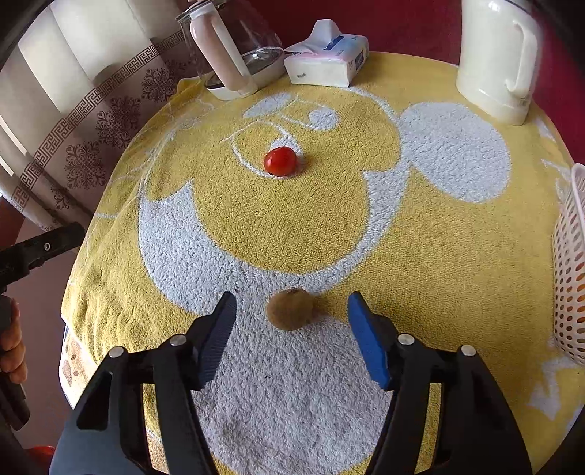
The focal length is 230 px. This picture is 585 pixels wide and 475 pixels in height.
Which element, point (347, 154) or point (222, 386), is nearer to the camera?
point (222, 386)

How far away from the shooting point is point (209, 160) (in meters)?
0.244

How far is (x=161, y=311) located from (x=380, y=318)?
0.182 m

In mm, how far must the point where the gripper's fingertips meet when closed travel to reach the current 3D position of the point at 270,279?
36

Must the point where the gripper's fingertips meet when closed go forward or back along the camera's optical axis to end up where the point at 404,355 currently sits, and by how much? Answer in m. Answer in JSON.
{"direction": "back", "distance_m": 0.065}

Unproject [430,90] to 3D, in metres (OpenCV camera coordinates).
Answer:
(0.187, -0.198, 0.207)

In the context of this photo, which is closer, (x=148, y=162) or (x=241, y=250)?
(x=241, y=250)

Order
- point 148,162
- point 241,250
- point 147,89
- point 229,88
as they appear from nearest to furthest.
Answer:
1. point 241,250
2. point 229,88
3. point 148,162
4. point 147,89

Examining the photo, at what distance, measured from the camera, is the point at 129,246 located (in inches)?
8.93

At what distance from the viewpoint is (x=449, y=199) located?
5.74 inches

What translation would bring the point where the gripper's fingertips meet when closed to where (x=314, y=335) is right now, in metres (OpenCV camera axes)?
(0.015, 0.026, 0.006)

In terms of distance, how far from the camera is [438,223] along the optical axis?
142 millimetres

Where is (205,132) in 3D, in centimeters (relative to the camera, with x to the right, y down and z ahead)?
(-11.7, -14.8, 27.2)

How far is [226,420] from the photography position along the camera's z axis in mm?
118

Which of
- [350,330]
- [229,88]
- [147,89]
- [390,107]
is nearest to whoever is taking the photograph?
[350,330]

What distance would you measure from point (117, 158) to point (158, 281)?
53.1 centimetres

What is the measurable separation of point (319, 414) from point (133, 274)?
22.7 cm

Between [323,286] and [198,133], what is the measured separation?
0.273 meters

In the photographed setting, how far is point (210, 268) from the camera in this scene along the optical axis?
179mm

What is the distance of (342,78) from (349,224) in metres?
0.212

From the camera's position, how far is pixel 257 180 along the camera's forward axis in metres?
0.207

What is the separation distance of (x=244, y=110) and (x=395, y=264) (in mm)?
274

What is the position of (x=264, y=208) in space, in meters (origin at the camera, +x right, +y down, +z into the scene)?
(-0.022, -0.026, 0.191)

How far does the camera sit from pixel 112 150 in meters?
0.448

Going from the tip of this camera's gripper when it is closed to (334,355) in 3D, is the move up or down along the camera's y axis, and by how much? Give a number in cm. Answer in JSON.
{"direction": "down", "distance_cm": 3.7}

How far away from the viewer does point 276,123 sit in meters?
0.233

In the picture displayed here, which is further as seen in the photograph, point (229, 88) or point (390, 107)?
point (229, 88)
